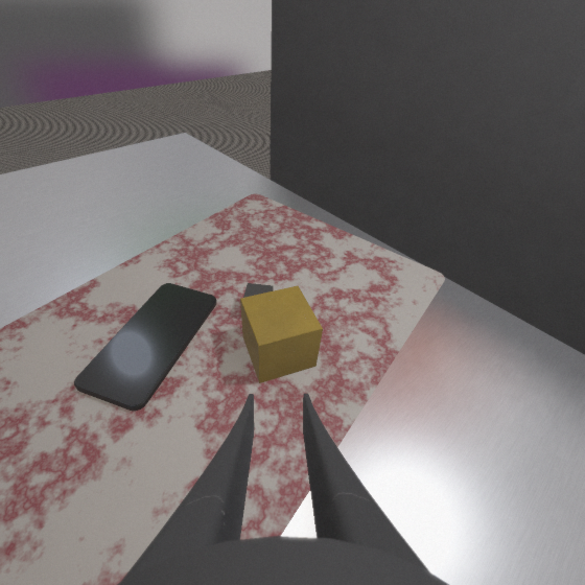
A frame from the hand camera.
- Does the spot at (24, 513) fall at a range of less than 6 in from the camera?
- no
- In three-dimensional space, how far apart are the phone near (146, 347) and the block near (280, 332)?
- about 5.7 in
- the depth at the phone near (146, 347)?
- about 13.7 in
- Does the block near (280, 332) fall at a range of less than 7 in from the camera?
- no
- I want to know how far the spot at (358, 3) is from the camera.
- about 25.7 in
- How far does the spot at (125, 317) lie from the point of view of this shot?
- about 15.2 in
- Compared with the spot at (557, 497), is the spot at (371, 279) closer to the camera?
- no
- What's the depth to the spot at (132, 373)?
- about 12.8 in
